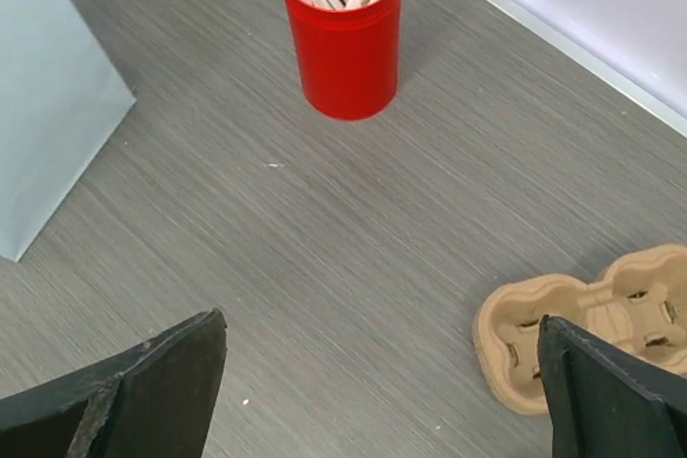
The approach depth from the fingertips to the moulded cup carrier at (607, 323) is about 16.4 centimeters.
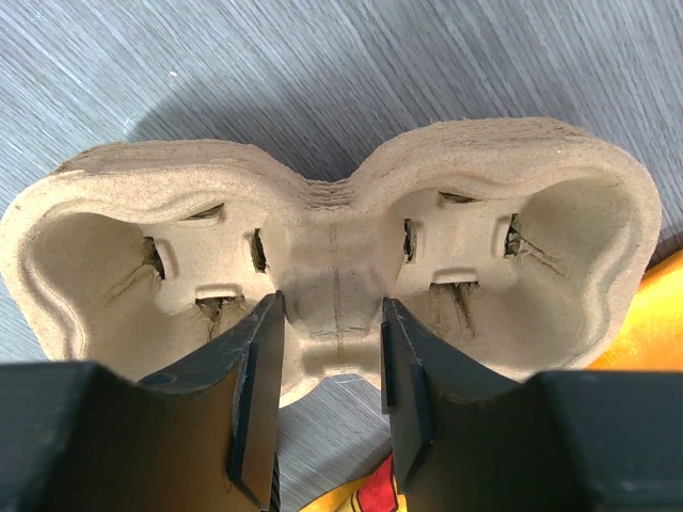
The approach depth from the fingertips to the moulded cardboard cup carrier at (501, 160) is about 1.9 centimeters.
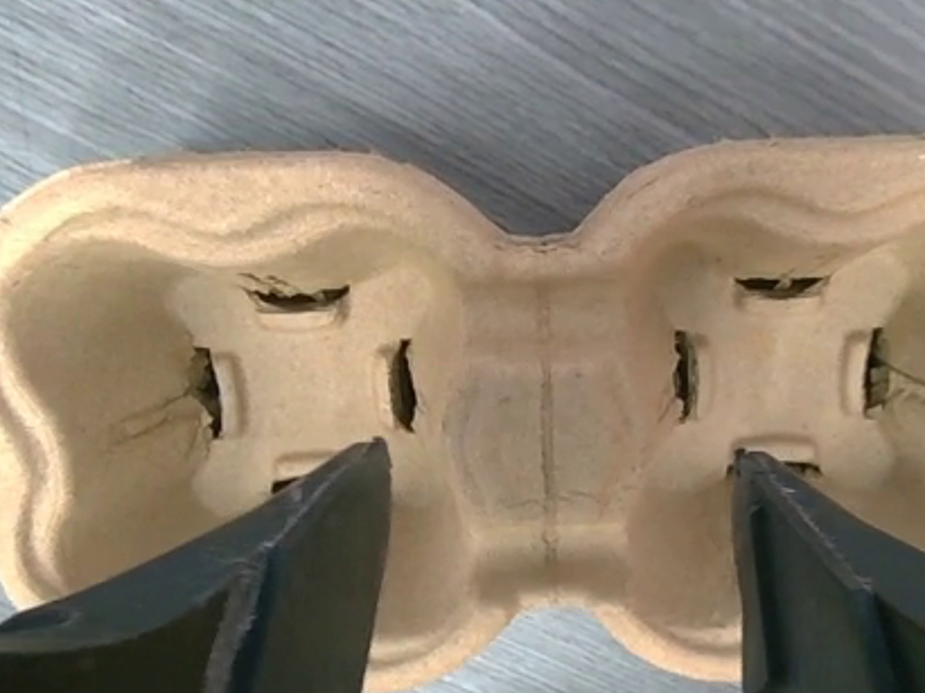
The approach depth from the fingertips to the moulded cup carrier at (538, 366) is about 1.9 centimeters.
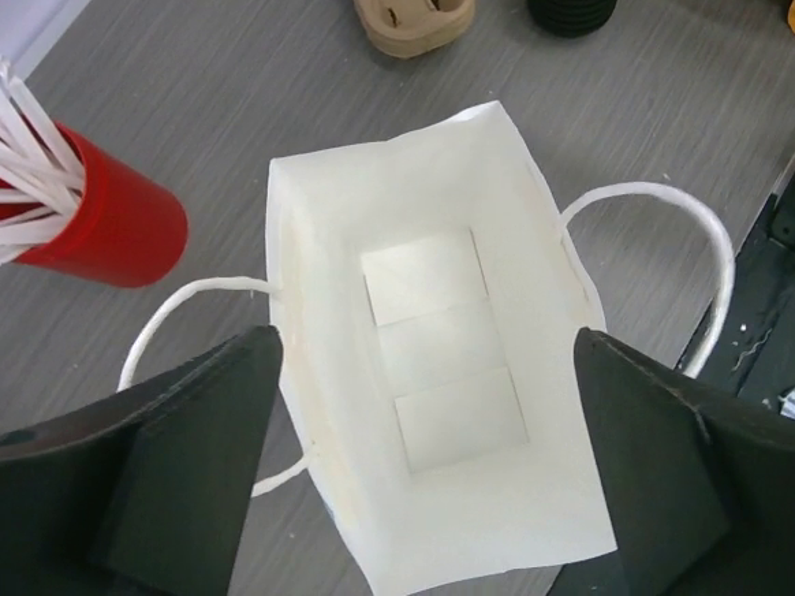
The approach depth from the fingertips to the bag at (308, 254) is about 12.3 centimeters.
